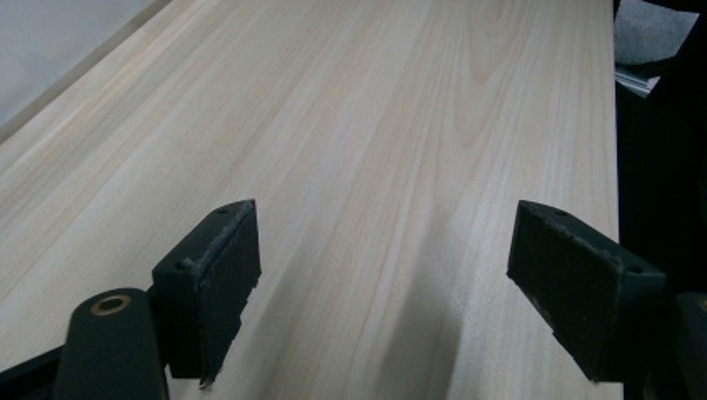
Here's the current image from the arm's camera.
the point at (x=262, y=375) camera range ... 4.2 in
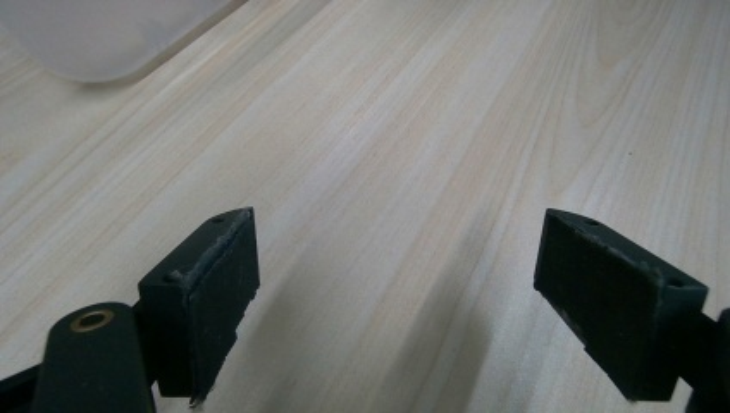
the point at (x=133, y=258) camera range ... 4.6 in
